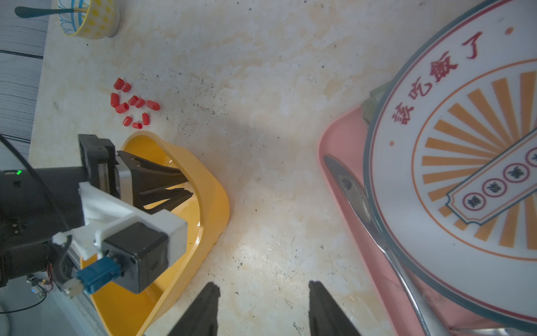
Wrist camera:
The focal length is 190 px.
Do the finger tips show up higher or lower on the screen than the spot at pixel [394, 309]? higher
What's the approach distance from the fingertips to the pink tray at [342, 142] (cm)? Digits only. 12.2
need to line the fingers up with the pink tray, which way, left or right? right
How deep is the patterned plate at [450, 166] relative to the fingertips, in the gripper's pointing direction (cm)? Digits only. 7.3
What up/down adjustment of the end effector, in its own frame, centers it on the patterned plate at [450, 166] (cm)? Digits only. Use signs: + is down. -3.0
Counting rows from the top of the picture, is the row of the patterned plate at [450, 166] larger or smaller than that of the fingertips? smaller
